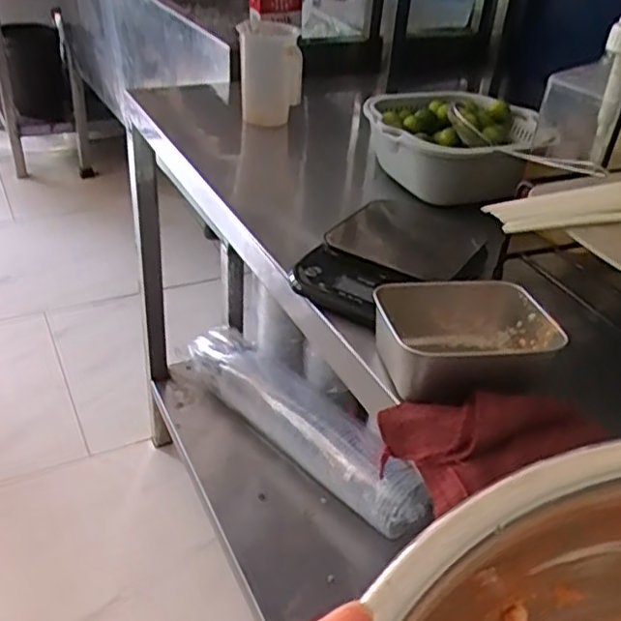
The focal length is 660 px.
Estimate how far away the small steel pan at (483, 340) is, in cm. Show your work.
Edge pixels: (375, 345), (568, 337)
True size: about 15.6 cm
Apparent size = sqrt((568 - 375)^2 + (345 - 337)^2) = 193 px
Distance = focal length * true size / apparent size = 660 * 15.6 / 193 = 53.3 cm
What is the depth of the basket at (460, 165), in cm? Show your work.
Edge pixels: (363, 115), (537, 115)
True size: about 22.1 cm
Apparent size = 537 - 363 = 174 px
Distance = focal length * true size / apparent size = 660 * 22.1 / 174 = 83.8 cm
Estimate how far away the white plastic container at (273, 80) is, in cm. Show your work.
Edge pixels: (266, 20), (273, 127)
True size: about 16.5 cm
Apparent size = sqrt((273 - 266)^2 + (127 - 20)^2) = 107 px
Distance = focal length * true size / apparent size = 660 * 16.5 / 107 = 101.8 cm
